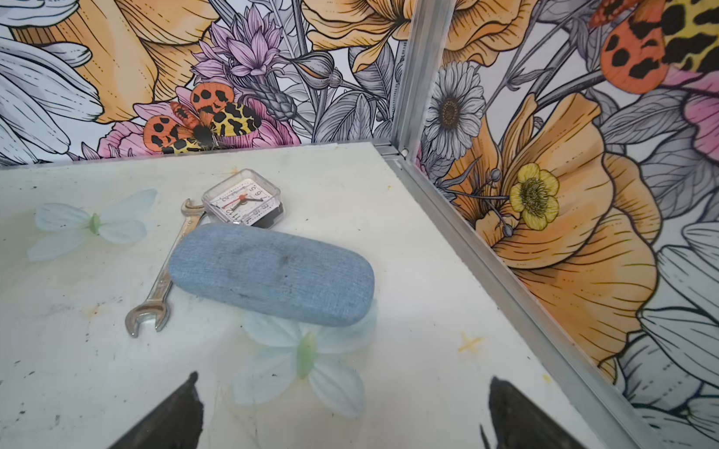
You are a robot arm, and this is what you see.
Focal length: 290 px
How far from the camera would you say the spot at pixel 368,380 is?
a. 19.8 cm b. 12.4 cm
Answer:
a. 19.8 cm
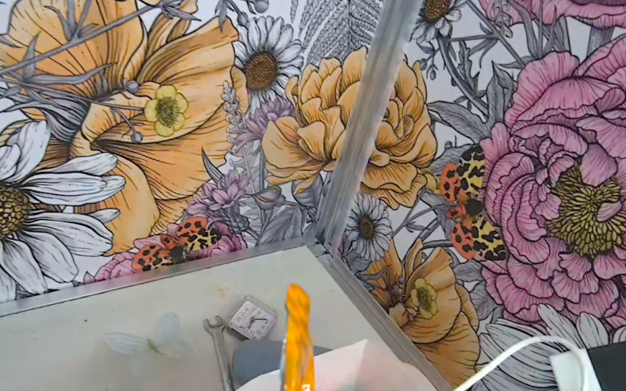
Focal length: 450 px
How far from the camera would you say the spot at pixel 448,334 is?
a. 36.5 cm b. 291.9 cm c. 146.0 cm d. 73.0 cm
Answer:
d. 73.0 cm
